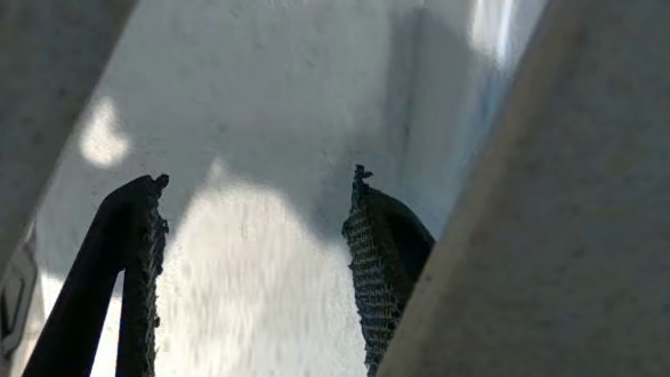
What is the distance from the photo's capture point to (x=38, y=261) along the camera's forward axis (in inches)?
12.20

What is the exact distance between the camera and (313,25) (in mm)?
316

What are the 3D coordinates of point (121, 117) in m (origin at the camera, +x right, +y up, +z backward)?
(-0.090, 0.030, -0.303)

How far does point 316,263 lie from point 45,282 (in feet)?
0.418

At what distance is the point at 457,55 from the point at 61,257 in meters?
0.193

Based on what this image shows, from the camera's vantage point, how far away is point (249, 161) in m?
0.327

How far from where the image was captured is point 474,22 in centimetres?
32.6

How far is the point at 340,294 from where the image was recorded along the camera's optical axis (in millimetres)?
365

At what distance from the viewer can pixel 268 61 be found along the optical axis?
31.5cm

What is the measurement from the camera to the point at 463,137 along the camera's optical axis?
13.46 inches

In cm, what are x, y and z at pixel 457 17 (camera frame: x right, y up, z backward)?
(4.8, 7.0, -32.8)

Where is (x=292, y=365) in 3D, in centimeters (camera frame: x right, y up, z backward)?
(-2.2, -8.9, -37.0)

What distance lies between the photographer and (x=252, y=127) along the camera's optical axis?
32.2cm

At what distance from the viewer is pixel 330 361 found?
37.6 cm

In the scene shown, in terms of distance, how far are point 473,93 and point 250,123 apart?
9.6cm

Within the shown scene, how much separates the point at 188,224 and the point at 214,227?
0.012m
